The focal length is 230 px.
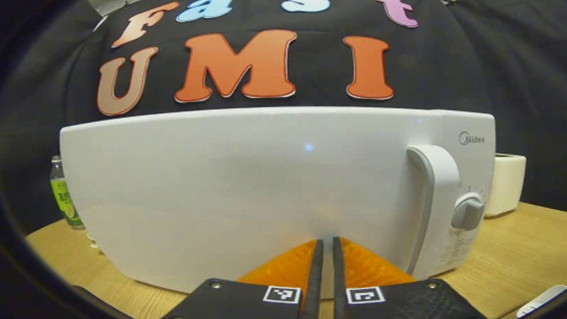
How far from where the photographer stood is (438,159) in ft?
0.41

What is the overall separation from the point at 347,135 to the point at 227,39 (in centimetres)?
68.0

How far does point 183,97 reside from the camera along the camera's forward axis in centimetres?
62.4

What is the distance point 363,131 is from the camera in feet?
0.46

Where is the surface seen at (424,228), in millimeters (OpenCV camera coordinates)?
(100, 59, 130)

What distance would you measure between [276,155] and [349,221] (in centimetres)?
7.6

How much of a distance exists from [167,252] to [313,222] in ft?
0.45

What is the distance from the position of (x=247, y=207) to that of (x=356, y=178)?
3.15 inches

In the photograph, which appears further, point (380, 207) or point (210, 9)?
point (210, 9)

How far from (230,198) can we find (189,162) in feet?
0.14

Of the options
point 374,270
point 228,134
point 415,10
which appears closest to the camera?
point 374,270

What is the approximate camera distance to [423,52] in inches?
23.99

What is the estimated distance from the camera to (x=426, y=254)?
13.5 centimetres

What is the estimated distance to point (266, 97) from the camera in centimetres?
62.5

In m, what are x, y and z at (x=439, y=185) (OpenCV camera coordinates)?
(0.104, 0.022, 0.120)

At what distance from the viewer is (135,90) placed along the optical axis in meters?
0.62

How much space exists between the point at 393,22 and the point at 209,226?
35.95 inches

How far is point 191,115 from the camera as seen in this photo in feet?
0.45

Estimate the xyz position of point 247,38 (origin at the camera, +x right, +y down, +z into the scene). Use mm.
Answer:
(-134, -442, 616)

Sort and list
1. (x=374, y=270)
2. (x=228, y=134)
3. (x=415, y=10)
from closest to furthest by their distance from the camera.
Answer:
(x=374, y=270), (x=228, y=134), (x=415, y=10)

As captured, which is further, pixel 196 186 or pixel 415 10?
pixel 415 10

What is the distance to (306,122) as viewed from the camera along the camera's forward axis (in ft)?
0.46

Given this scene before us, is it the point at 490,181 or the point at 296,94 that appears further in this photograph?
the point at 296,94
